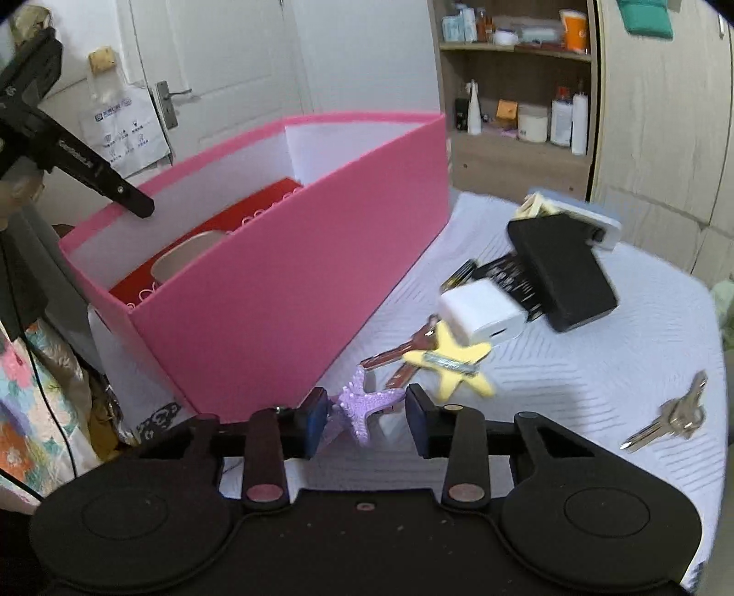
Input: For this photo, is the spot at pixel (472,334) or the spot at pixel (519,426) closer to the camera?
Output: spot at pixel (519,426)
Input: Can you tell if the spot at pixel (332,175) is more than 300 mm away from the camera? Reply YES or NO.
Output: NO
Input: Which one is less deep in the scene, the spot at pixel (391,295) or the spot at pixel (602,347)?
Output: spot at pixel (602,347)
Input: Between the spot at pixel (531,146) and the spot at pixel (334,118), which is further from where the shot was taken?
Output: spot at pixel (531,146)
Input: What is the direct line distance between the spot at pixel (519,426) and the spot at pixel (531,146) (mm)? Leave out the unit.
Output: 1024
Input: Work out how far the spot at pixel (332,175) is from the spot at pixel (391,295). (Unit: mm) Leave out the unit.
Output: 114
